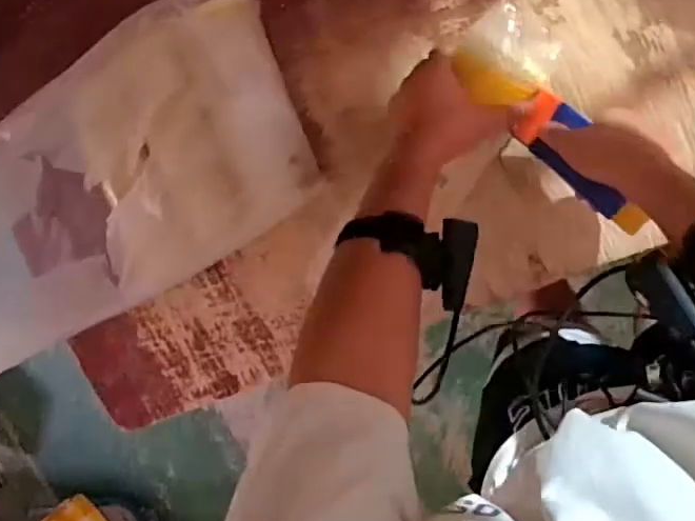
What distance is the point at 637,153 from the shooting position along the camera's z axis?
471mm

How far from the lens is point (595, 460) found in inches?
13.49

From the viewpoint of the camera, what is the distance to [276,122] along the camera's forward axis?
66.7 centimetres

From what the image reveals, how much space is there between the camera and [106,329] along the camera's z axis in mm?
904

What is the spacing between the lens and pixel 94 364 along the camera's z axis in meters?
0.93

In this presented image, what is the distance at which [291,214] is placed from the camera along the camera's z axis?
69.8 cm
